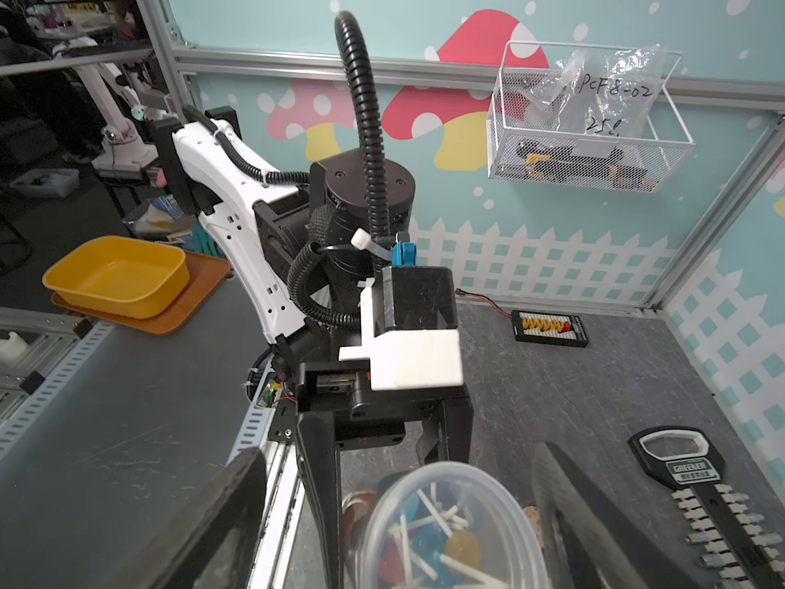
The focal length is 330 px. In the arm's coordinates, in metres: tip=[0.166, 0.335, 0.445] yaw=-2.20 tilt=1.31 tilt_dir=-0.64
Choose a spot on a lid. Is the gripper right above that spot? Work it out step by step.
Lid: at (452, 525)
Where the gripper would land: (393, 497)
Gap right in the image ≈ 0.020 m
Gap up in the image ≈ -0.004 m
Image right, in the arm's axes = (cos(yaw), sin(yaw)) = (cos(-2.20), sin(-2.20)) = (-0.589, -0.808)
Image up, in the arm's axes = (-sin(yaw), cos(yaw)) = (0.808, -0.589)
Move = gap right × image right + gap up × image up = 0.020 × (-0.589, -0.808) + (-0.004) × (0.808, -0.589) = (-0.015, -0.014) m
New position = tip + move = (0.166, 0.335) + (-0.015, -0.014) = (0.151, 0.321) m
Length of the move = √((-0.015)² + (-0.014)²) = 0.021 m
Lined up (within 0.02 m)? 0.021 ≥ 0.02, so no
